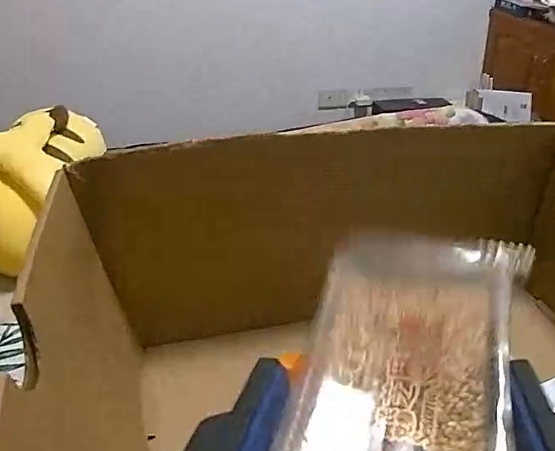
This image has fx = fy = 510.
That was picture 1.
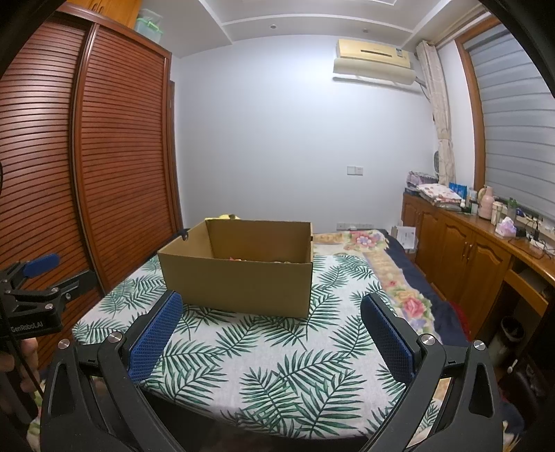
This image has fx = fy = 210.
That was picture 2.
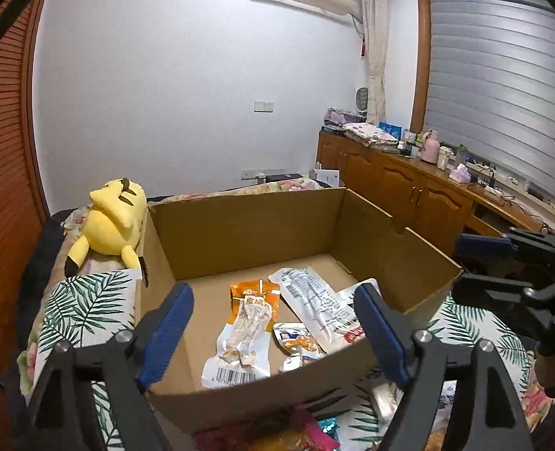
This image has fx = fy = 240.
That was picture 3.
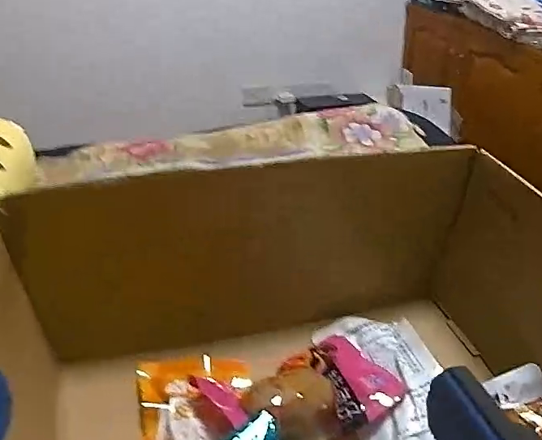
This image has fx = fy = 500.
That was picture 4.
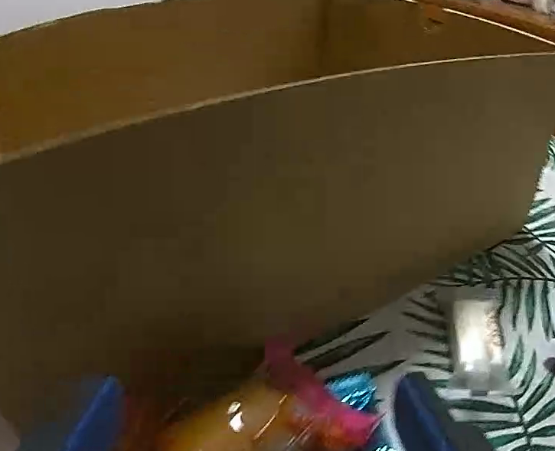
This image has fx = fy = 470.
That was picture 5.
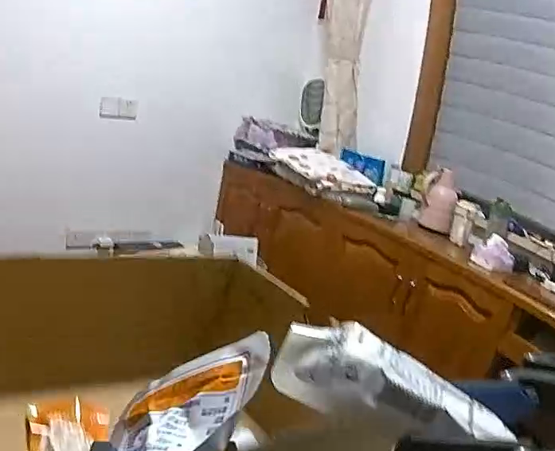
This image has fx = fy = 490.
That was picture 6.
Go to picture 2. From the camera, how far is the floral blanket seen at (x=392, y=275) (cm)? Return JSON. {"result_cm": 96}
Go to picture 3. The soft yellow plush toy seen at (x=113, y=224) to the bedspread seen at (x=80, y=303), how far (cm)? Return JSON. {"result_cm": 51}
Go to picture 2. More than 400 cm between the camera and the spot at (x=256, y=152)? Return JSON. {"result": false}
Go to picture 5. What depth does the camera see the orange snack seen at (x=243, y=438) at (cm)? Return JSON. {"result_cm": 14}
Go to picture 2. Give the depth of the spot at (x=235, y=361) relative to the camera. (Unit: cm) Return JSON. {"result_cm": 29}
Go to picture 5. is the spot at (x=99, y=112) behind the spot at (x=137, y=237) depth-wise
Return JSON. {"result": true}
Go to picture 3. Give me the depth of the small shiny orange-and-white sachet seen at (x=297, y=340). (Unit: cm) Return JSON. {"result_cm": 26}
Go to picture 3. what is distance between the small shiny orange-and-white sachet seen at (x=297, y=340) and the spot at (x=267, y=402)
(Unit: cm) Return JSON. {"result_cm": 12}
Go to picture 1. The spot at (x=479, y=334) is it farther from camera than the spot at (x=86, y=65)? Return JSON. {"result": false}
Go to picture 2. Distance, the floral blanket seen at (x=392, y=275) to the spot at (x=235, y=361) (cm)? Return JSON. {"result_cm": 96}
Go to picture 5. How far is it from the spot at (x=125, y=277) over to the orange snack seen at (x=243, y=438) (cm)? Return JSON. {"result_cm": 6}
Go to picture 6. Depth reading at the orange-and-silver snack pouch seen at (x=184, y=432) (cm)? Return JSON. {"result_cm": 11}
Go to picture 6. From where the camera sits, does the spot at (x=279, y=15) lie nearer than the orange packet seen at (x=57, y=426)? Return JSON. {"result": false}
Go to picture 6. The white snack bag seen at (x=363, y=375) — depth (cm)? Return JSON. {"result_cm": 17}
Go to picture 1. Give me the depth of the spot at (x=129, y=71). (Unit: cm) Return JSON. {"result_cm": 180}
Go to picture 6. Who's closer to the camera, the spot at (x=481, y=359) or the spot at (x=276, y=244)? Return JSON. {"result": "spot at (x=481, y=359)"}
